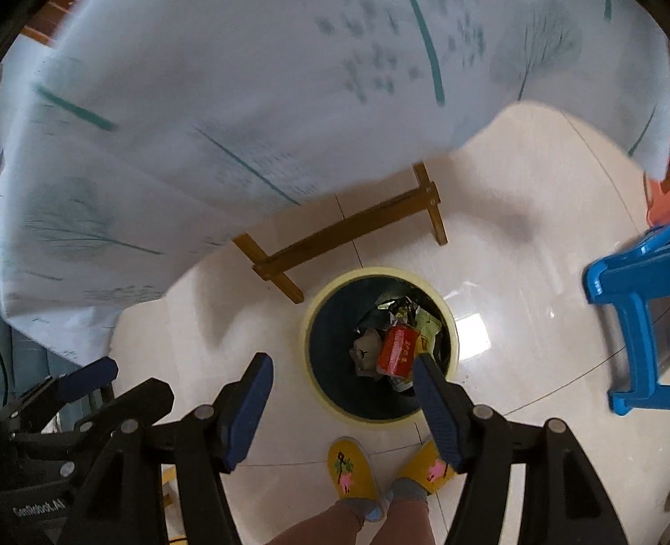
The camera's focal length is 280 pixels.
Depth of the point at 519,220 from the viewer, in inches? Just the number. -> 21.5
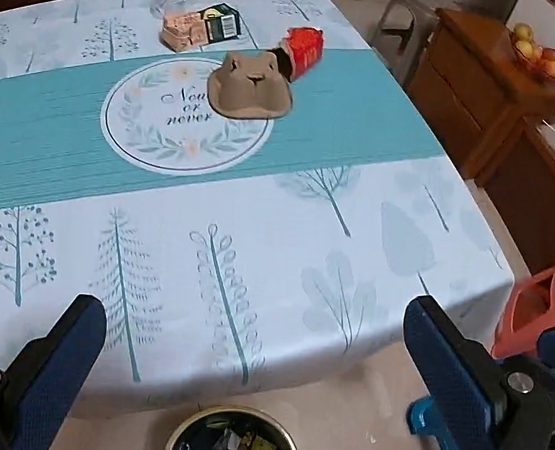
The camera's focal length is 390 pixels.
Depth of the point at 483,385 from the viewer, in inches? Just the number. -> 2.8
